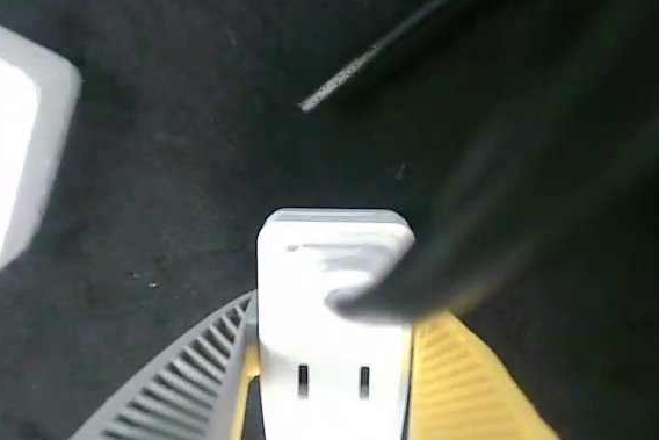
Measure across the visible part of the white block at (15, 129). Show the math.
Real size ≈ 5.0 cm
Edge pixels: (15, 34), (15, 258)
Apparent size = 258 - 34 = 224 px
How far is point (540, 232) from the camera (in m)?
0.124
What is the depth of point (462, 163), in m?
0.119
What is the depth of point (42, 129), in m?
0.104
